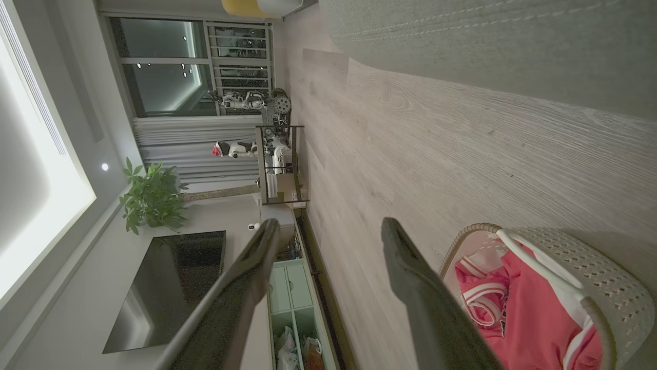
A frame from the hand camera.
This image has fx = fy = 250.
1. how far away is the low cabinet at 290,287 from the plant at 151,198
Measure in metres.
2.53
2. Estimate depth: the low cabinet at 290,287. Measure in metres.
1.90
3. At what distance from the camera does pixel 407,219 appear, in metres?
0.86
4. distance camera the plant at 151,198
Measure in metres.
3.31
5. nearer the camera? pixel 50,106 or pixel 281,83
pixel 50,106
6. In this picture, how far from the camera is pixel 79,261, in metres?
2.72
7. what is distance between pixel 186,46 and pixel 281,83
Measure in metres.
1.36
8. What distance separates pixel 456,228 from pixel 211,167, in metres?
3.83
